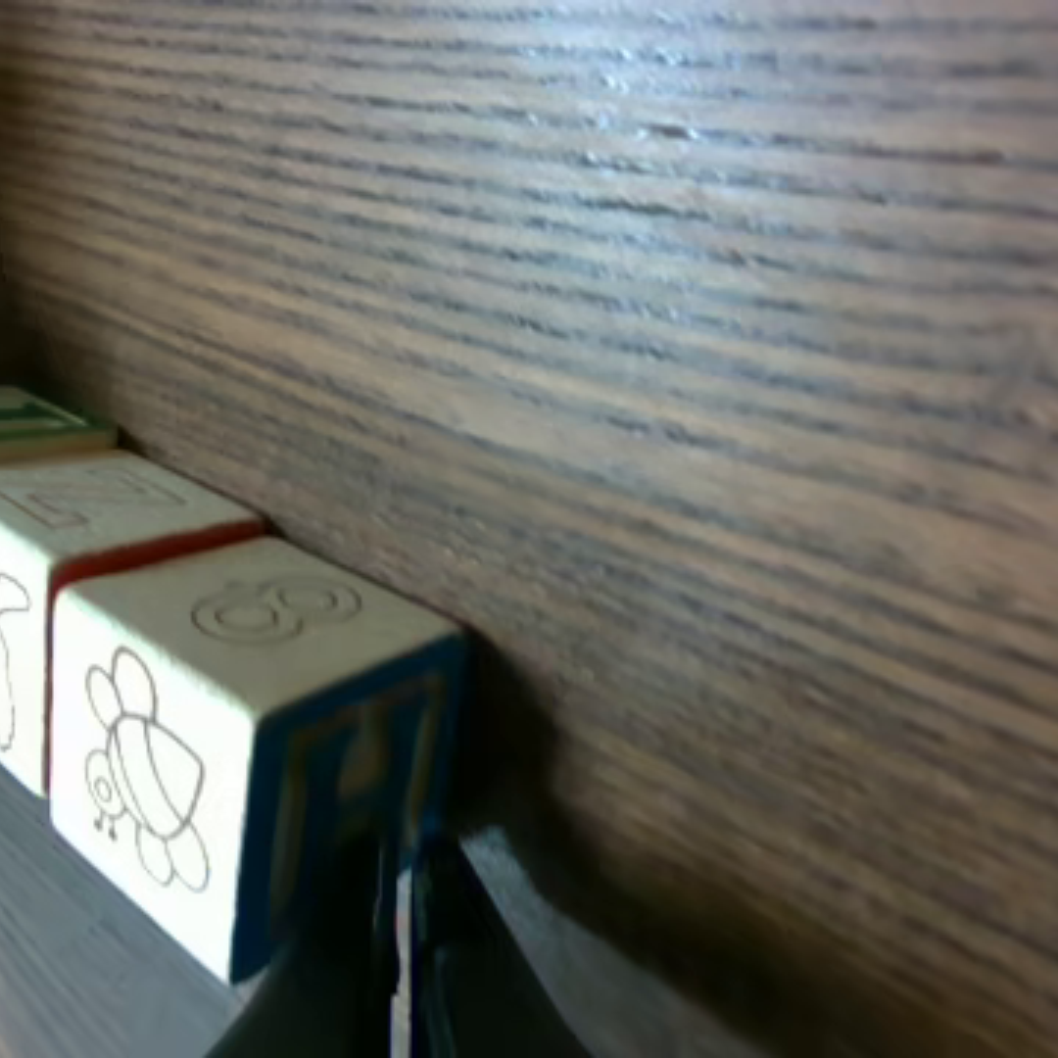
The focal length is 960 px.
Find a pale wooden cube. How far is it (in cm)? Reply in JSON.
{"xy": [257, 680], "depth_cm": 8.3}
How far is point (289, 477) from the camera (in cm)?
11.2
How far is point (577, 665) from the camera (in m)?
0.091
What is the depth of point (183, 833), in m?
0.085
